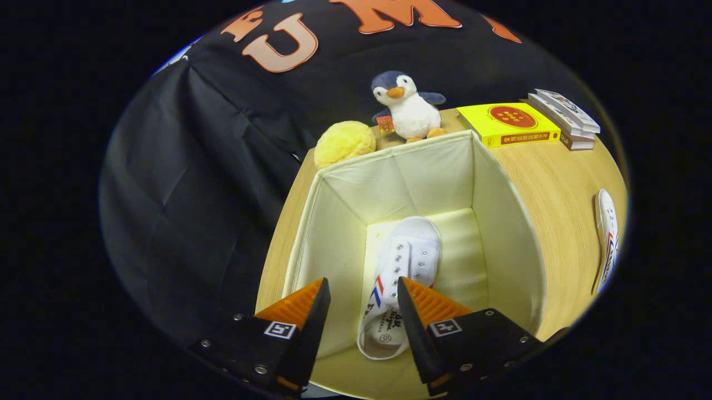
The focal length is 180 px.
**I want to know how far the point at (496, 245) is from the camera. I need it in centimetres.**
15.5 centimetres.

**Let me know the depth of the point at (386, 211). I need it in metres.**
0.275 metres.

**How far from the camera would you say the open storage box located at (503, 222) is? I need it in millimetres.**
130 millimetres.

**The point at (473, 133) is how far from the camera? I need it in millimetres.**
145 millimetres.

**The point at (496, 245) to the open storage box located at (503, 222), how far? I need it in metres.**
0.043 metres.

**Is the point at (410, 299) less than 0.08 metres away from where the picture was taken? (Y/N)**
N.

